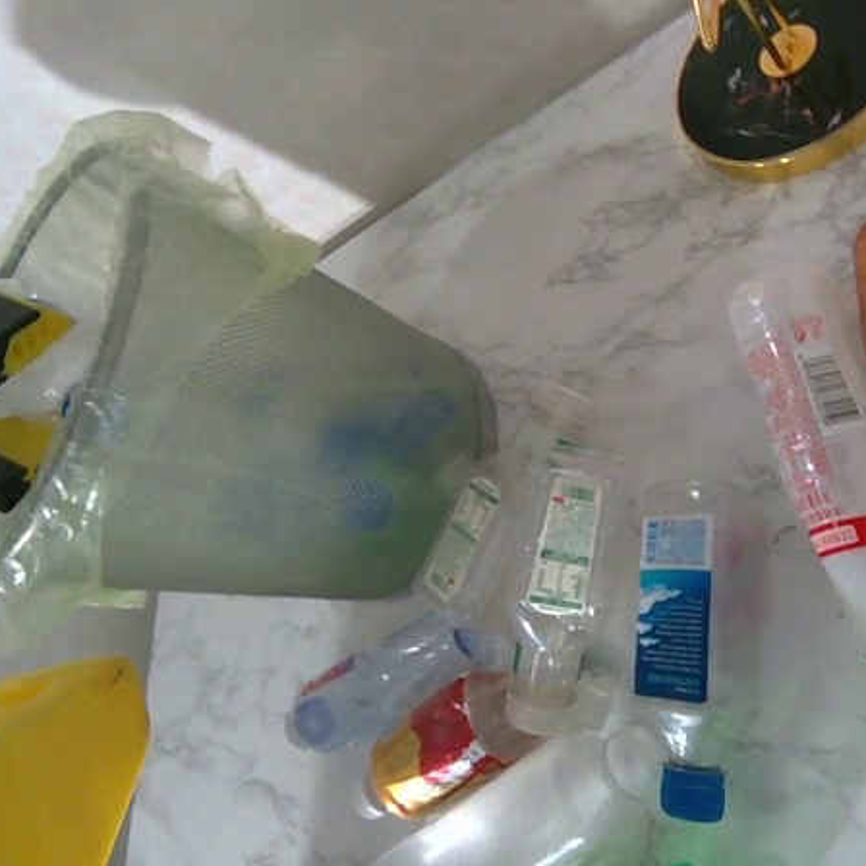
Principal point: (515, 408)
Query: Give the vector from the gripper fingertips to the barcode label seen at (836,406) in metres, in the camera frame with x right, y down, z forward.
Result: 0.148, -0.037, 0.258
